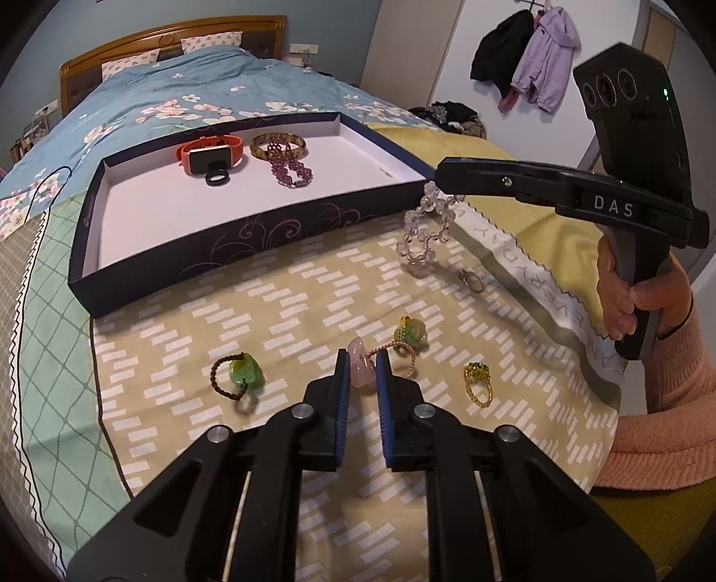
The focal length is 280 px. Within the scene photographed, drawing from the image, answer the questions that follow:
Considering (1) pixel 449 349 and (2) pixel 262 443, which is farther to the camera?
(1) pixel 449 349

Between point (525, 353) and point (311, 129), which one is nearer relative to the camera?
point (525, 353)

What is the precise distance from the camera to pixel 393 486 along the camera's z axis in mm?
98

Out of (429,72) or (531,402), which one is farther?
(429,72)

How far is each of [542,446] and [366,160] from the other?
1.018 feet

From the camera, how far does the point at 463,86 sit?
1423 millimetres

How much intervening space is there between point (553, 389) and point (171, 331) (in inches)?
9.34

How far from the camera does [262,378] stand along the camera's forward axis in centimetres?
11.9

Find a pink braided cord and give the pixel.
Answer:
(402, 353)

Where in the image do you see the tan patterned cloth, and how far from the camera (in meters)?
(286, 313), 0.145 meters

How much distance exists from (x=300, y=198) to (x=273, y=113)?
2.001ft

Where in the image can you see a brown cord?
[213, 378]

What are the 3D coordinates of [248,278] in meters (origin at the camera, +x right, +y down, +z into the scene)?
(-0.067, -0.006, 0.154)

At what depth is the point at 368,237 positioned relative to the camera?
201mm

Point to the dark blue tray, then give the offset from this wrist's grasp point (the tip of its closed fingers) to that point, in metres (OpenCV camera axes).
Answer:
(178, 264), offset (-0.102, -0.048, 0.000)

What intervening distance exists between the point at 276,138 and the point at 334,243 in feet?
0.617

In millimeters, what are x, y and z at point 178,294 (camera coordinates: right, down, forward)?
(-105, 4, 134)

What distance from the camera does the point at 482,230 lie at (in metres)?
0.248

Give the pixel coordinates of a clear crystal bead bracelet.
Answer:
[423,233]

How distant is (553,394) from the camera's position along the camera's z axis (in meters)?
0.142

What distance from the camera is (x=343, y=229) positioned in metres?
0.200

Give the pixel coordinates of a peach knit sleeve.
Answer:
(662,403)

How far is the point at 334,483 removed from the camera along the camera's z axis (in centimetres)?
9.5
